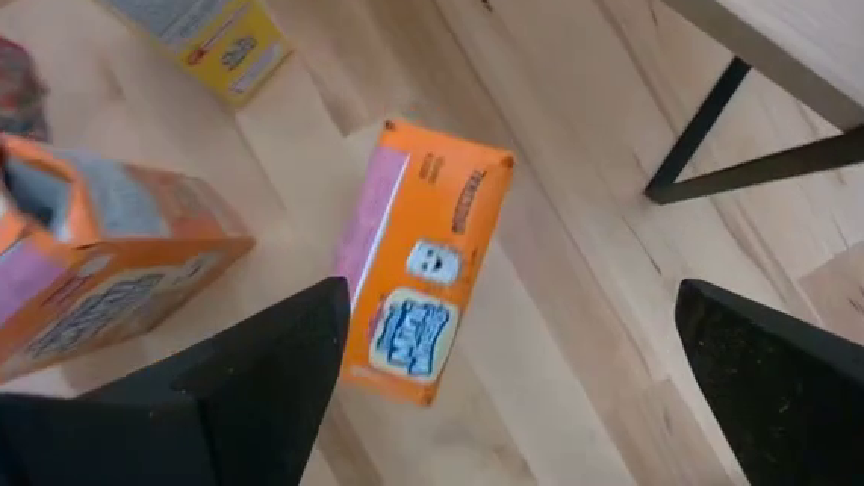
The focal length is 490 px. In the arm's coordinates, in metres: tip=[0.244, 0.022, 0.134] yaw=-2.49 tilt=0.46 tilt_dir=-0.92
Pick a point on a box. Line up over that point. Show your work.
Box: at (416, 277)
Going straight down, the gripper lands at: (489, 281)
Error right in the image ≈ -0.026 m
Error up in the image ≈ 0.004 m
Image right, in the arm's axes = (cos(yaw), sin(yaw)) = (cos(-2.49), sin(-2.49)) = (-0.795, -0.606)
Image up, in the arm's axes = (-sin(yaw), cos(yaw)) = (0.606, -0.795)
Move = error right × image right + error up × image up = -0.026 × (-0.795, -0.606) + 0.004 × (0.606, -0.795) = (0.023, 0.013) m
New position = tip + move = (0.244, 0.022) + (0.023, 0.013) = (0.267, 0.035) m
Length of the move = √(0.023² + 0.013²) = 0.026 m
Lined up to begin with (within 0.02 m)? 0.026 ≥ 0.02, so no
